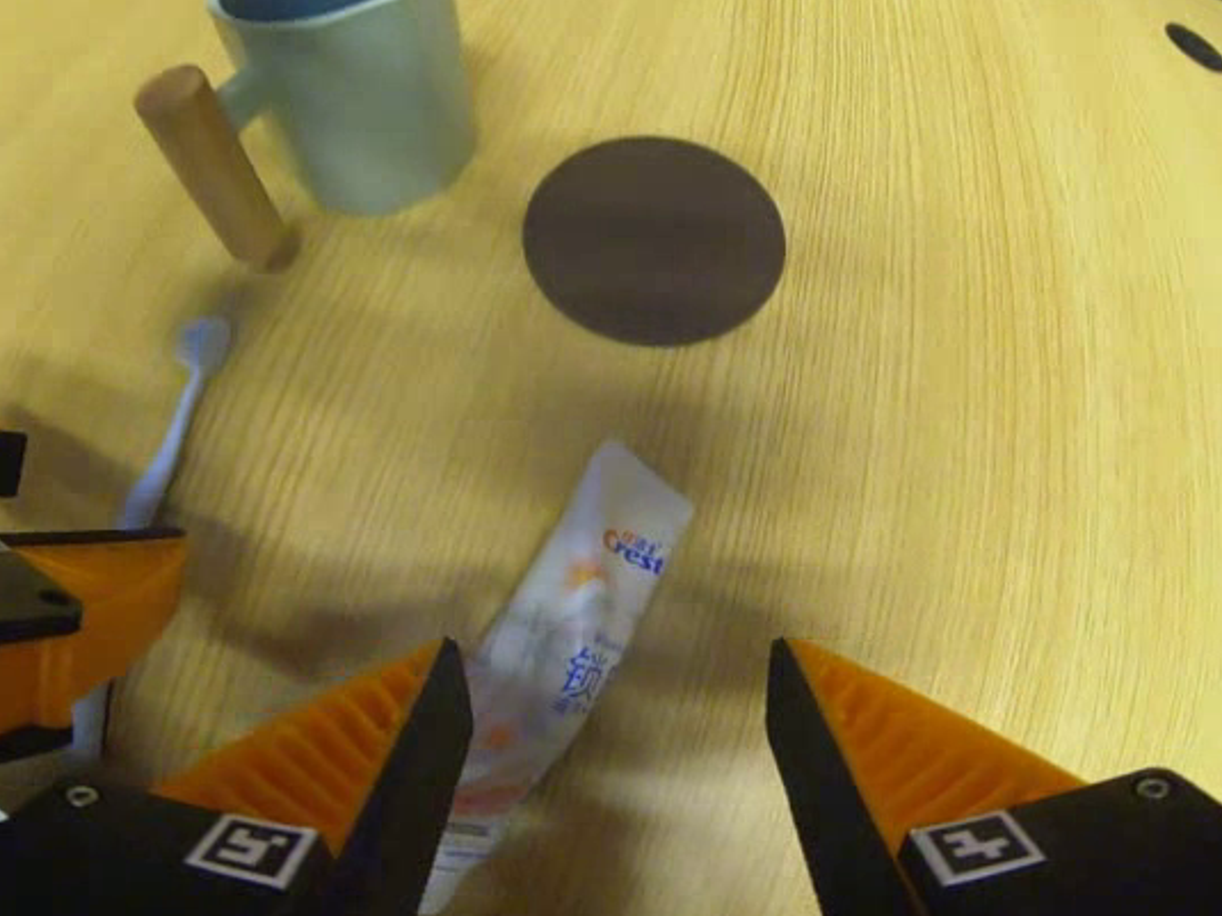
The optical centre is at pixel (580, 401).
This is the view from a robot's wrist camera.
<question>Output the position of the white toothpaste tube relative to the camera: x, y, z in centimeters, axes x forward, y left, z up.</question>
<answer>(17.6, 0.9, -6.8)</answer>
